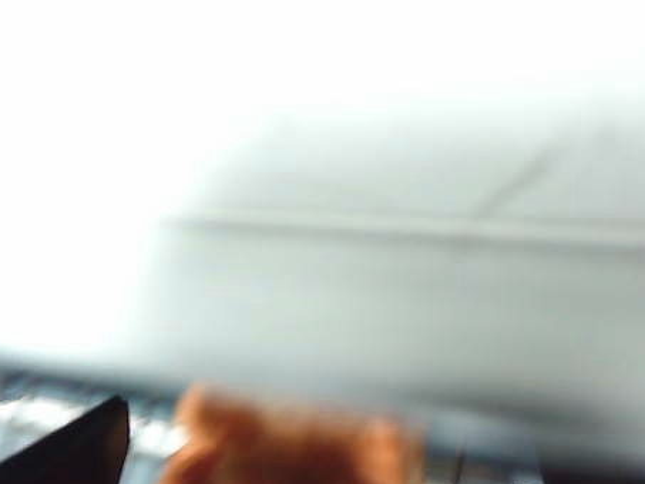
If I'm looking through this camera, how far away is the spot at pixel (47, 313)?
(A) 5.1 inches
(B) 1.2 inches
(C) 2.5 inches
(A) 5.1 inches

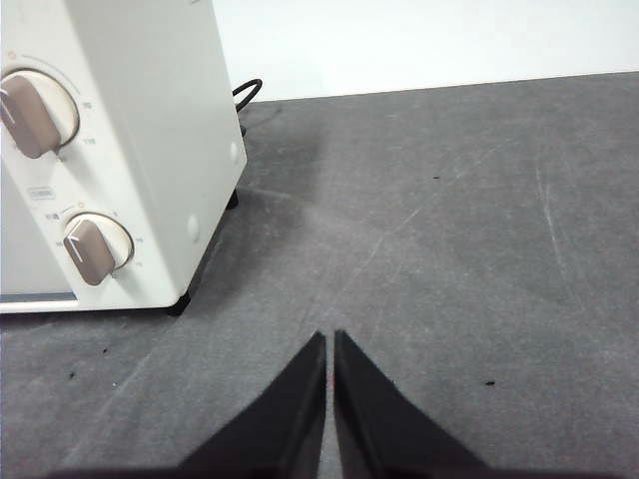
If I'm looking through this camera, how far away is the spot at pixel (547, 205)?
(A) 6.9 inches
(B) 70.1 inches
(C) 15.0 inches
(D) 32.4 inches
(C) 15.0 inches

